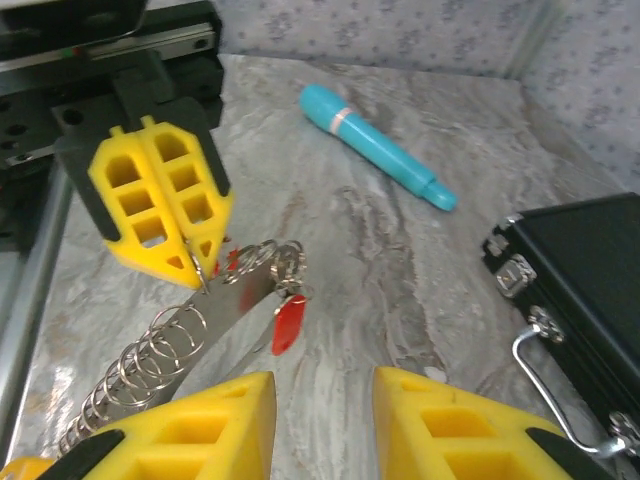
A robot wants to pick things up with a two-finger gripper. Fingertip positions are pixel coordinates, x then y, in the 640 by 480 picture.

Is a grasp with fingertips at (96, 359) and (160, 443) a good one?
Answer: Yes

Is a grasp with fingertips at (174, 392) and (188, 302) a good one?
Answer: No

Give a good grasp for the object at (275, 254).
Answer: [[164, 307], [201, 385]]

